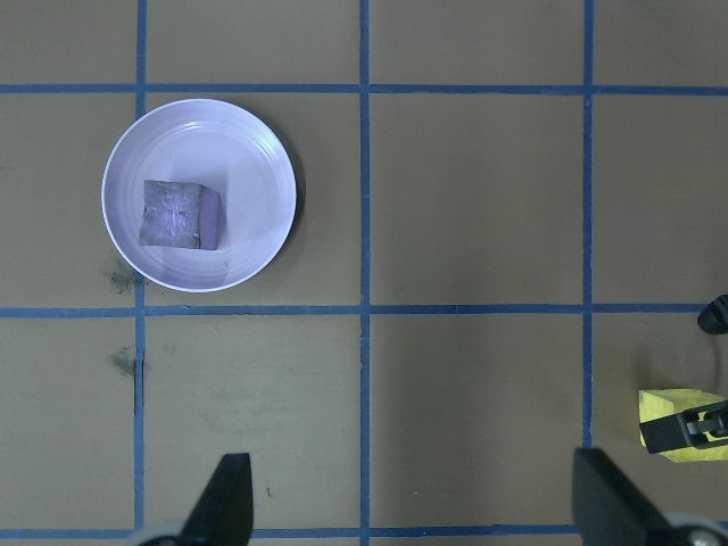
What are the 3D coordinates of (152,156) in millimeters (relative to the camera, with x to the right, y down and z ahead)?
(-230, -120, 557)

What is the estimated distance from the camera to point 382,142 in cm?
56.8

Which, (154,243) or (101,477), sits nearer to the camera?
(154,243)

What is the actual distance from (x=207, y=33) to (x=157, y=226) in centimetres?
22.6

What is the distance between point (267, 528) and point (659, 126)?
0.61 metres

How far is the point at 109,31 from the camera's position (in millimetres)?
564

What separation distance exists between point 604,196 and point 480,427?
0.28m

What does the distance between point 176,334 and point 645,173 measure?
0.54 meters

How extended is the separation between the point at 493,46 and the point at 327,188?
0.781ft

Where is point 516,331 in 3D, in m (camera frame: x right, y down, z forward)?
(0.158, 0.067, 0.567)

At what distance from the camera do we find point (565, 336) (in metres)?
0.57

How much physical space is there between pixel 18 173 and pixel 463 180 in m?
0.48

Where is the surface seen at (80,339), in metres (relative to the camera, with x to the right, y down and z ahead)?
(-0.310, 0.074, 0.560)

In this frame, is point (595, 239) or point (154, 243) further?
point (595, 239)

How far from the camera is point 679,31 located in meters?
0.58

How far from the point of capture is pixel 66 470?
21.95 inches

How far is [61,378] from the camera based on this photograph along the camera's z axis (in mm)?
559

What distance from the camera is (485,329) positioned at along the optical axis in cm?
56.7

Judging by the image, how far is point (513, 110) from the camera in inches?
22.47

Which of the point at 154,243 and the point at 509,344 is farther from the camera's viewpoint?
the point at 509,344

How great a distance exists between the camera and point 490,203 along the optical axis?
0.57 m
